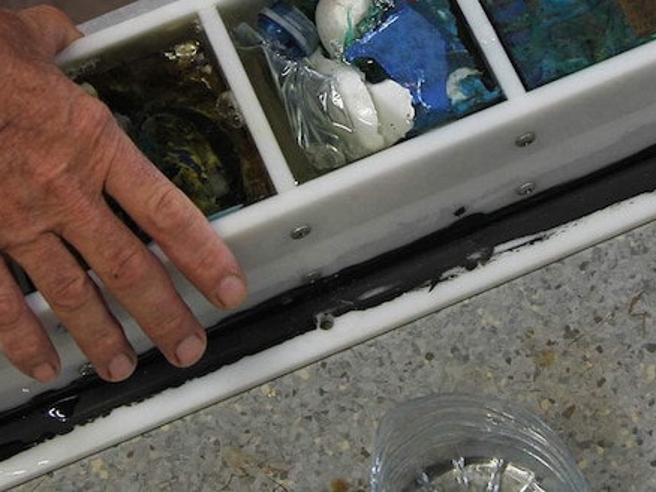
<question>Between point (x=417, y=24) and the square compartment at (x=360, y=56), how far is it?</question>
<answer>approx. 37 millimeters</answer>
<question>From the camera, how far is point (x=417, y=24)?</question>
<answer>approx. 1052 millimeters</answer>
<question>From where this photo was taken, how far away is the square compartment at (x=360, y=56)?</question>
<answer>approx. 1051 millimeters</answer>
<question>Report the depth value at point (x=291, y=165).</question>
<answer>approx. 1028 millimeters</answer>
